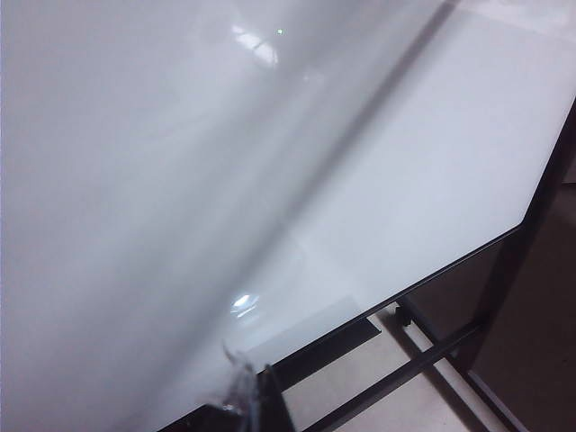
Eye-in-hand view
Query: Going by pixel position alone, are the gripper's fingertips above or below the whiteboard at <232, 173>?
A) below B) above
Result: A)
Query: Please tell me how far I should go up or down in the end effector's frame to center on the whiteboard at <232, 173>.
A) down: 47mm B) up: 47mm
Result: A)
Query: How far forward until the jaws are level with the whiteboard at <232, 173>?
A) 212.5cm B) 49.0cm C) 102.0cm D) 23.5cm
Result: D)
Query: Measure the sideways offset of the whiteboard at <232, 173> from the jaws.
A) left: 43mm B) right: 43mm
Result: A)
